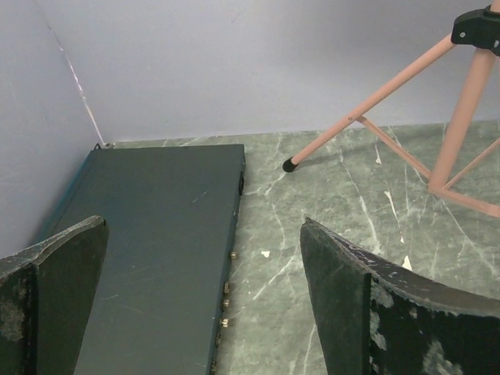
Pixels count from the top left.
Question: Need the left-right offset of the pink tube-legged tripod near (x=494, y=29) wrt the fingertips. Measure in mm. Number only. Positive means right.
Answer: 246

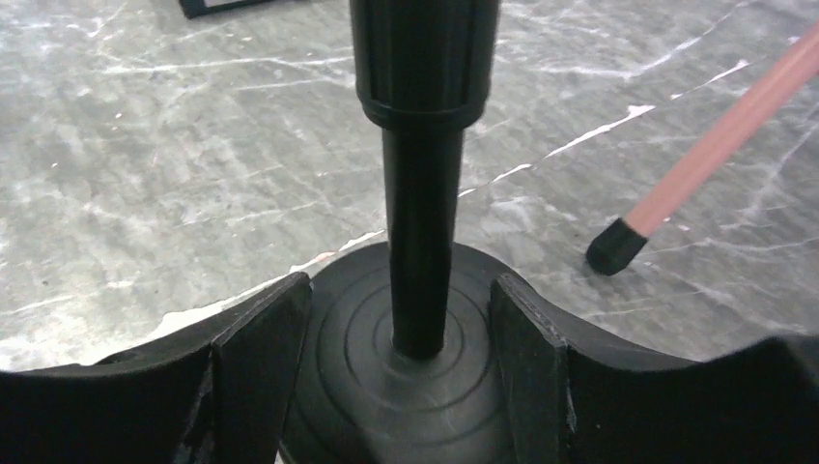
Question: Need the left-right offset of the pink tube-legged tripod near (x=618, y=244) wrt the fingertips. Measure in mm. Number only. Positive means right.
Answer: 101

